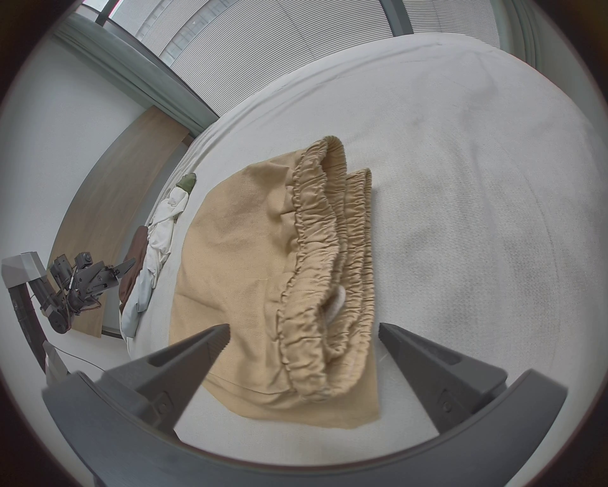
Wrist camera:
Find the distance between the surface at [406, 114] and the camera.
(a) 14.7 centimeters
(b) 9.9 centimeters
a
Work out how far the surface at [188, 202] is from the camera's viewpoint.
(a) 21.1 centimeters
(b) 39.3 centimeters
b
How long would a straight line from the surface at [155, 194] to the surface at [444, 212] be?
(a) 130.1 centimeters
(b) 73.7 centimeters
a
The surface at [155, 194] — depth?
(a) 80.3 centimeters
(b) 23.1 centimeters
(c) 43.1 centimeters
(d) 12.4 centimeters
a
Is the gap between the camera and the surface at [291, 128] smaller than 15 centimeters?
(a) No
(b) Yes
a
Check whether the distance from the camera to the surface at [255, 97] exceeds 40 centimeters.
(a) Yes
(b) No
a
